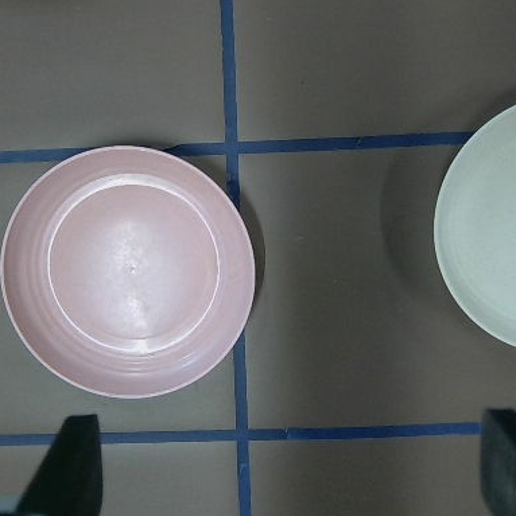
true width of the pink plate	0.203 meters
the pink plate camera range	0.513 meters
